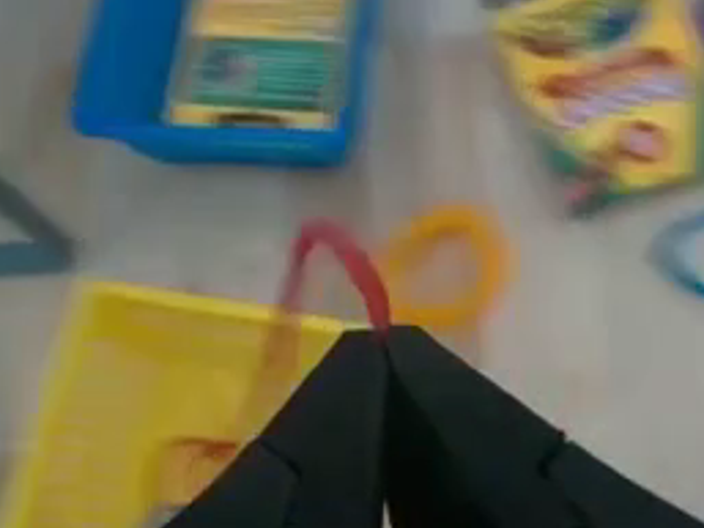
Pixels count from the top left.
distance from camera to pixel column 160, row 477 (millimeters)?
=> 346
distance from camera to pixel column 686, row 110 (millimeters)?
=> 346
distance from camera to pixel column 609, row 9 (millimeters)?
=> 366
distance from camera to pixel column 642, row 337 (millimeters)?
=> 334
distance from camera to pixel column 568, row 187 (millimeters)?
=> 347
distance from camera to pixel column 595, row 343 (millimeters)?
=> 337
